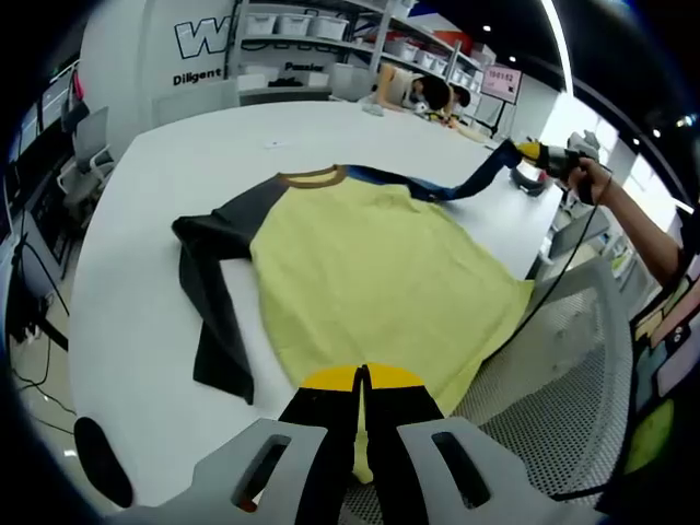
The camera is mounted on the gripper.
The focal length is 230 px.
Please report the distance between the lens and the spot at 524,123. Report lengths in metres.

2.990 m

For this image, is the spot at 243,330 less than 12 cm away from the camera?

no

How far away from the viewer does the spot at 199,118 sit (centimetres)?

64.1 cm

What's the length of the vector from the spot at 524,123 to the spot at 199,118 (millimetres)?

5062 mm

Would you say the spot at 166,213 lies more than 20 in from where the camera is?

no

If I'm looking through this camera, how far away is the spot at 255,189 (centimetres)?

34.6 cm

